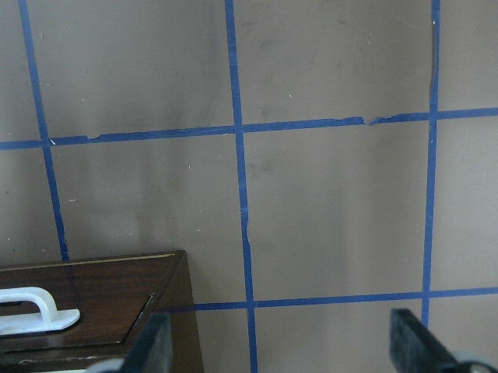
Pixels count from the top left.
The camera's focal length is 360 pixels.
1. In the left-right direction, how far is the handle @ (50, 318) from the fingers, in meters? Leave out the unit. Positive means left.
0.191
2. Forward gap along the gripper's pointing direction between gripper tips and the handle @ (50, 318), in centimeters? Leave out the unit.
15.1
